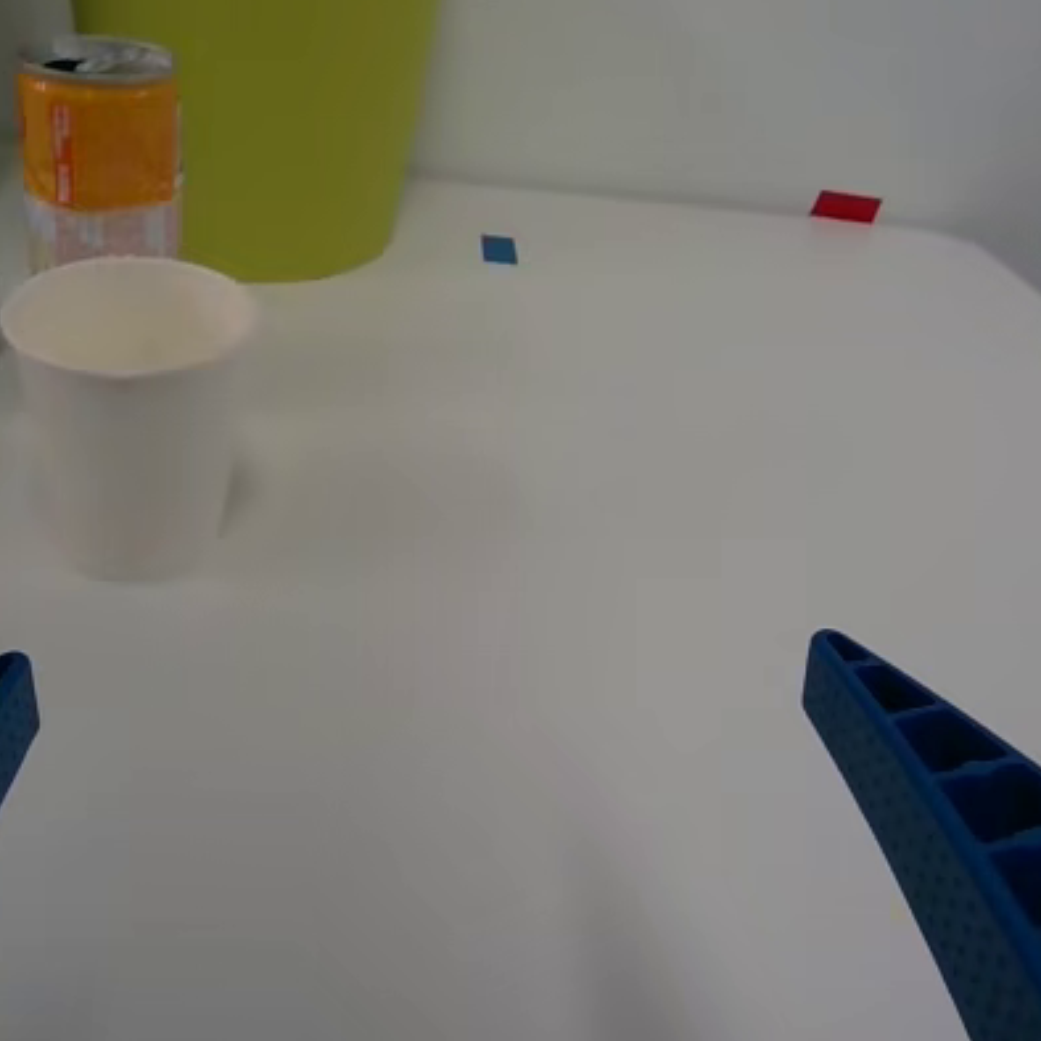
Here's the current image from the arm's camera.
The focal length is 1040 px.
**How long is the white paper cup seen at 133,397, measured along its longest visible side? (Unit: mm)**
99 millimeters

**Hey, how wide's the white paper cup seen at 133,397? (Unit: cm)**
6 centimeters

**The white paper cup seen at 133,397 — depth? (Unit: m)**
0.28 meters

